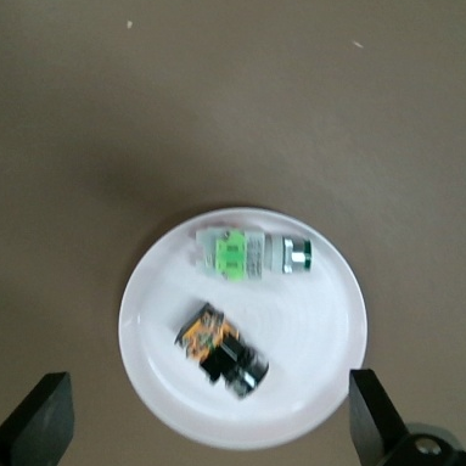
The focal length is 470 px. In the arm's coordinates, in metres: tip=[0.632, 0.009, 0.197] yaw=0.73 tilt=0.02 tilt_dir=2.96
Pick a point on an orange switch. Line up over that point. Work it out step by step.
Orange switch: at (220, 347)
Spot straight below the gripper: (226, 268)
Gap right in the image ≈ -0.005 m
Gap up in the image ≈ -0.058 m
Image right, in the arm's axes = (cos(yaw), sin(yaw)) = (cos(0.73), sin(0.73)) = (0.745, 0.667)
Image up, in the arm's axes = (-sin(yaw), cos(yaw)) = (-0.667, 0.745)
Move = gap right * image right + gap up * image up = -0.005 * (0.745, 0.667) + (-0.058) * (-0.667, 0.745) = (0.035, -0.047) m
New position = tip + move = (0.632, 0.009) + (0.035, -0.047) = (0.667, -0.038) m
Length of the move = sqrt(0.035^2 + (-0.047)^2) = 0.059 m
Already lined up (within 0.02 m)? 0.059 >= 0.02, so no
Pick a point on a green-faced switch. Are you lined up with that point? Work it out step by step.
Green-faced switch: at (251, 256)
Spot straight below the gripper: (226, 268)
Gap right in the image ≈ 0.018 m
Gap up in the image ≈ 0.008 m
Image right, in the arm's axes = (cos(yaw), sin(yaw)) = (cos(0.73), sin(0.73)) = (0.745, 0.667)
Image up, in the arm's axes = (-sin(yaw), cos(yaw)) = (-0.667, 0.745)
Move = gap right * image right + gap up * image up = 0.018 * (0.745, 0.667) + 0.008 * (-0.667, 0.745) = (0.008, 0.018) m
New position = tip + move = (0.632, 0.009) + (0.008, 0.018) = (0.640, 0.027) m
Length of the move = sqrt(0.008^2 + 0.018^2) = 0.01970 m
Lined up (within 0.02 m)? 0.01970 < 0.02, so yes
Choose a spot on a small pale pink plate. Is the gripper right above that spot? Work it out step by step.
Small pale pink plate: at (318, 340)
Spot straight below the gripper: (226, 268)
Gap right in the image ≈ 0.069 m
Gap up in the image ≈ -0.063 m
Image right, in the arm's axes = (cos(yaw), sin(yaw)) = (cos(0.73), sin(0.73)) = (0.745, 0.667)
Image up, in the arm's axes = (-sin(yaw), cos(yaw)) = (-0.667, 0.745)
Move = gap right * image right + gap up * image up = 0.069 * (0.745, 0.667) + (-0.063) * (-0.667, 0.745) = (0.093, -0.001) m
New position = tip + move = (0.632, 0.009) + (0.093, -0.001) = (0.725, 0.008) m
Length of the move = sqrt(0.093^2 + (-0.001)^2) = 0.093 m
Lined up (within 0.02 m)? 0.093 >= 0.02, so no
